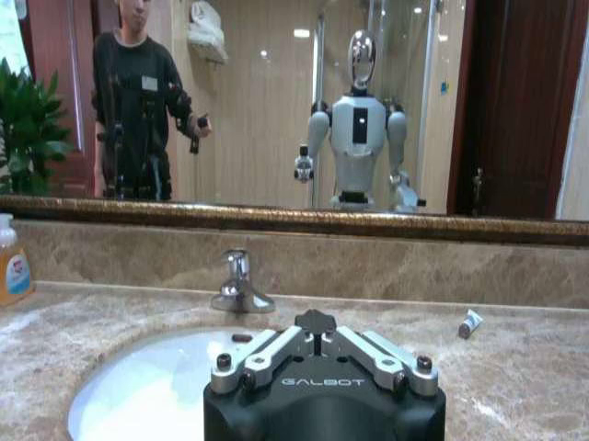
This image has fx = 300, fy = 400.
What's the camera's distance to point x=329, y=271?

roughly 75.8 cm

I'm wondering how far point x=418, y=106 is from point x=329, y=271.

roughly 193.9 cm

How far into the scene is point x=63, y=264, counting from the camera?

roughly 76.7 cm

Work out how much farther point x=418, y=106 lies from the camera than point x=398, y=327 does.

roughly 164.6 cm

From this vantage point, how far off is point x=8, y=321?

roughly 62.6 cm

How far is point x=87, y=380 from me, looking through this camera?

roughly 52.3 cm

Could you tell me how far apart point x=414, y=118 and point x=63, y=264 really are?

roughly 230.5 cm

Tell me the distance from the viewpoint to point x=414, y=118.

roughly 234.0 cm

